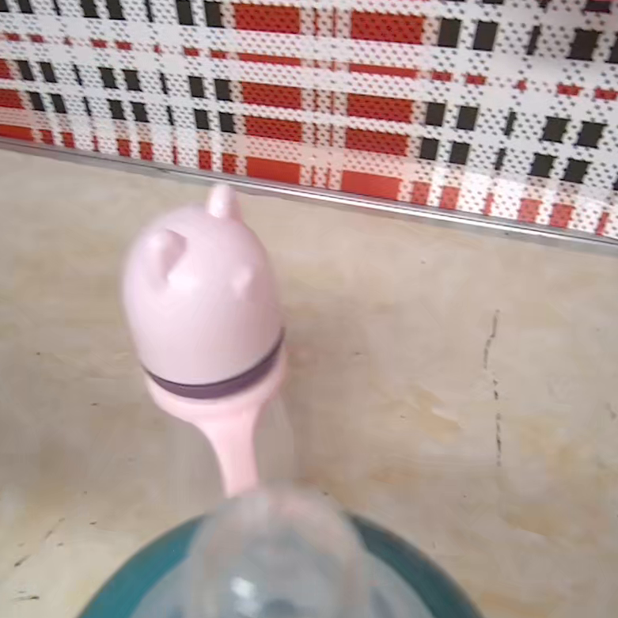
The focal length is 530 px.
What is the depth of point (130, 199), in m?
0.575
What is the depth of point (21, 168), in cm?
61.9
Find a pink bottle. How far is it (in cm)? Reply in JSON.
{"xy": [201, 292], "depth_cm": 20.6}
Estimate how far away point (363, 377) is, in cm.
41.2
